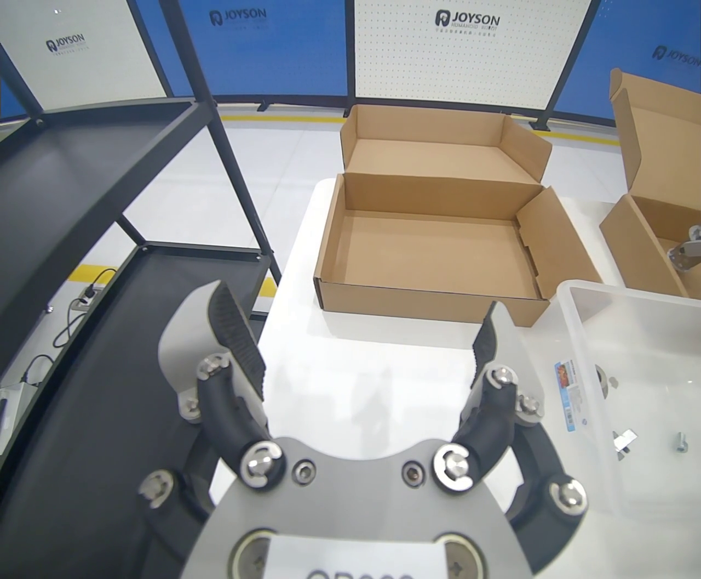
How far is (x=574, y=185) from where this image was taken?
1.456 metres

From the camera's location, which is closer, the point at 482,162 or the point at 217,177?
the point at 482,162

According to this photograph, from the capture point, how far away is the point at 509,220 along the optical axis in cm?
43.6

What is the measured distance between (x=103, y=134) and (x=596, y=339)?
75.0 cm

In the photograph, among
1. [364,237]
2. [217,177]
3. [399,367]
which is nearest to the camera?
[399,367]

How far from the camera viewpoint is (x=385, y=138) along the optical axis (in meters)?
0.542

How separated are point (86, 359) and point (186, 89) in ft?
6.648

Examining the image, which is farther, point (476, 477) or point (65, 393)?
point (65, 393)

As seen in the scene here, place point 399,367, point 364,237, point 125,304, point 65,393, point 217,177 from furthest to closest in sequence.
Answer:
point 217,177, point 125,304, point 65,393, point 364,237, point 399,367

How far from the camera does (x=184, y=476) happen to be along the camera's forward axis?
70 millimetres

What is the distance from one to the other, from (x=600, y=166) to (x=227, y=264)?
2284 mm

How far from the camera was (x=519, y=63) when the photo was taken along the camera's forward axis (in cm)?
151.2

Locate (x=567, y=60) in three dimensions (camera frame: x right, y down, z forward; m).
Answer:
(1.394, -1.443, 1.457)

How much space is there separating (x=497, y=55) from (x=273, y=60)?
4.659 feet

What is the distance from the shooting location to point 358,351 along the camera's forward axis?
0.313 meters

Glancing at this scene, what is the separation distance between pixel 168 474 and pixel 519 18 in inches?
91.35

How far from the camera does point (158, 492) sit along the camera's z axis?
2.55 inches

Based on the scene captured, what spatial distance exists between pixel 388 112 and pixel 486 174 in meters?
0.244

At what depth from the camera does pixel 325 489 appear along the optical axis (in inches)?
2.30

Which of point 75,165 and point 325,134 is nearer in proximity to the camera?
point 75,165

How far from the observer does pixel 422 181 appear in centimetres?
39.9

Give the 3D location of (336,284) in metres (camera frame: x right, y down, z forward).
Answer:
(-0.009, -0.007, 0.291)

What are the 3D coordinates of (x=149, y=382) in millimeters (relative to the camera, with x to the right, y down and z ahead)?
(-387, 183, 503)
